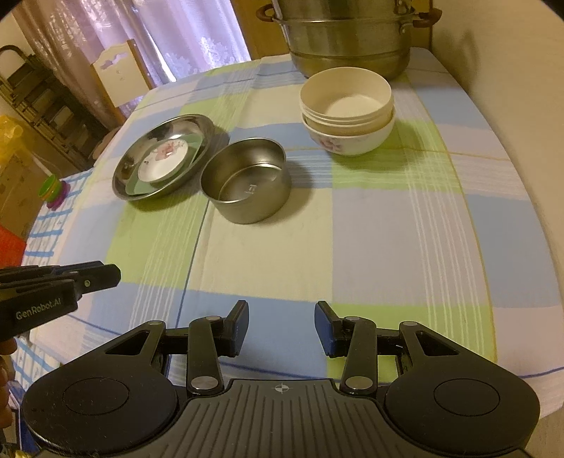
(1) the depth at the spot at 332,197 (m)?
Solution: 0.319 metres
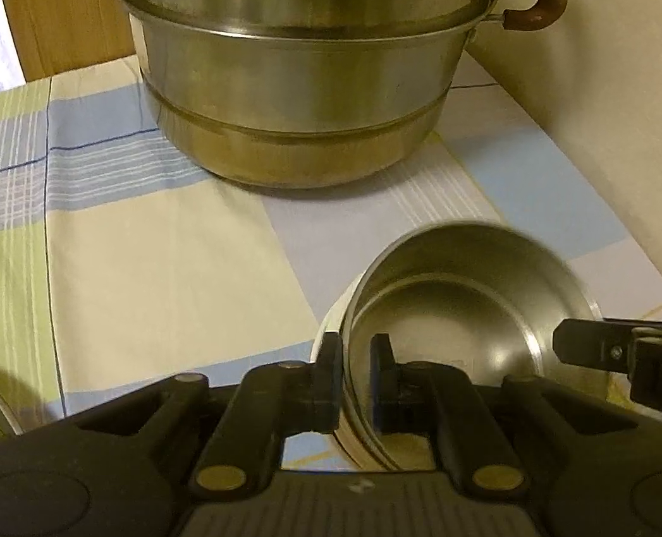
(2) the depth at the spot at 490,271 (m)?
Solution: 0.203 metres
